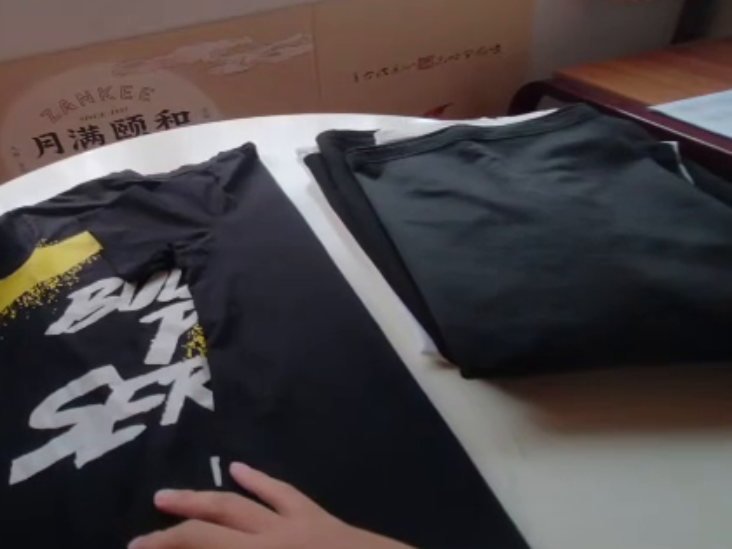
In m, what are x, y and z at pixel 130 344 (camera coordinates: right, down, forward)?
(-0.172, 0.073, 0.414)

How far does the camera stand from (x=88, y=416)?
36.8cm

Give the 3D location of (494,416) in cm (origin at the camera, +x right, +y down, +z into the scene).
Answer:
(6.1, 9.7, 37.5)

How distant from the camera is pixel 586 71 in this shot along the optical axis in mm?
1469

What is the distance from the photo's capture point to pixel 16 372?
15.14 inches

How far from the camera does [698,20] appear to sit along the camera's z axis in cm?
175.5

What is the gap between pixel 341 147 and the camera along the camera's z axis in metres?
0.563

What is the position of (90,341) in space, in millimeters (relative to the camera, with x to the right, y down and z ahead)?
(-205, 74, 414)

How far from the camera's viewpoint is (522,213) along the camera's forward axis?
0.458 m

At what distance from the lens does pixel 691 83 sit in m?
1.387

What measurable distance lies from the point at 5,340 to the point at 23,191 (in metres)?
0.302

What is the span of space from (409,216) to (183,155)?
0.326 m

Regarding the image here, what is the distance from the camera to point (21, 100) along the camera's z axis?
43.24 inches

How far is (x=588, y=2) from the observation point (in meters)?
1.582
